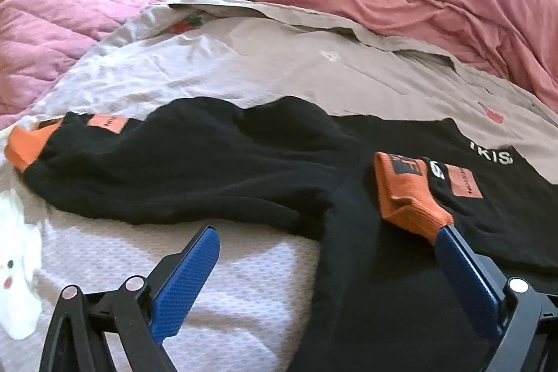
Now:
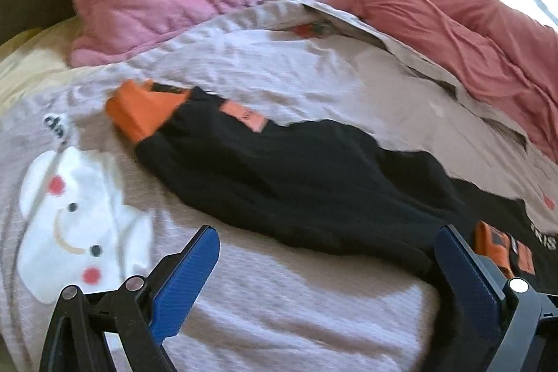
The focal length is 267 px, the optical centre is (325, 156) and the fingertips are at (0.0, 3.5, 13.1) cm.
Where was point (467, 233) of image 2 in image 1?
[358, 169]
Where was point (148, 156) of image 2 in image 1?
[32, 181]
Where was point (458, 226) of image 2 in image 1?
[344, 165]
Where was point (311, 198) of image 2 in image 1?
[154, 176]
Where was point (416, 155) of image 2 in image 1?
[278, 103]
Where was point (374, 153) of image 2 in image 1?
[230, 115]
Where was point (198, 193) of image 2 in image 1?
[65, 198]
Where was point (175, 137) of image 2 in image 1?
[48, 159]
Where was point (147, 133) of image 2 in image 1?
[28, 163]
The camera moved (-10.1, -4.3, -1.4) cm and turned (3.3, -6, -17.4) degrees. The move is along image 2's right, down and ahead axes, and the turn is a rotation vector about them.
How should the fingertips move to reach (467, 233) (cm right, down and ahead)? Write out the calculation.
In image 1: (358, 169)
Lens distortion: too large to triangulate
Depth ≈ 23.9 cm
Right of the camera ≈ 14.7 cm
Down from the camera ≈ 7.9 cm
Offset = (right, down, depth) − fingertips = (14.7, 7.9, 23.9) − (0.0, 3.5, 13.1) = (14.7, 4.4, 10.8) cm
Between the fingers? no
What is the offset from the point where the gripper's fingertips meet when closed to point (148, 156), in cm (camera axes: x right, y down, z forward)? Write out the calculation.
In image 1: (32, 181)
Lens distortion: too large to triangulate
Depth ≈ 14.9 cm
Right of the camera ≈ -11.7 cm
Down from the camera ≈ 0.0 cm
Offset = (right, down, depth) − fingertips = (-11.7, 0.0, 14.9) − (0.0, 3.5, 13.1) = (-11.7, -3.5, 1.8) cm
Between the fingers? no
